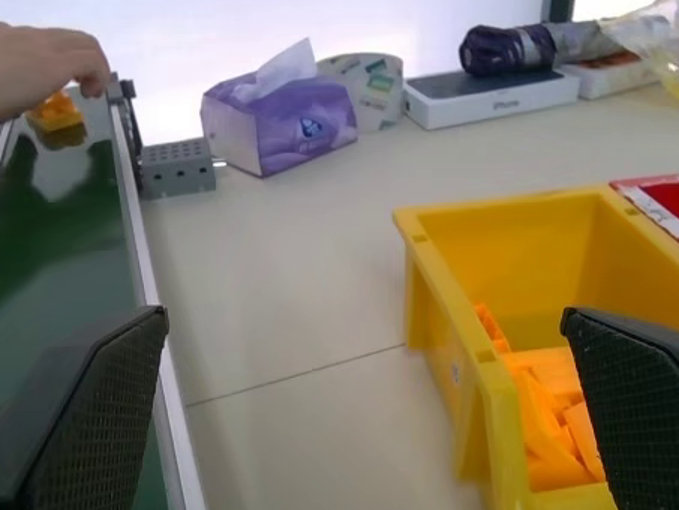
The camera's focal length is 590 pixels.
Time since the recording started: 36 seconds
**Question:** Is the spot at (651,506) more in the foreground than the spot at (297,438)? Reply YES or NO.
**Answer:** YES

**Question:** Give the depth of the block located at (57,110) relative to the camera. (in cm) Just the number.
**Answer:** 48.6

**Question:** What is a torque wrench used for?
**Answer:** It is used to tighten a nut or bolt to a set torque.

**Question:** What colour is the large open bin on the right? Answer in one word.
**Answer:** Yellow

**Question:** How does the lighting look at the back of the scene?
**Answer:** Very bright and washed out

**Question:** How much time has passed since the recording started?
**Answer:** 36 seconds have passed since the recording started.

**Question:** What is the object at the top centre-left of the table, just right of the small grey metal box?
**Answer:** A pack of tissues

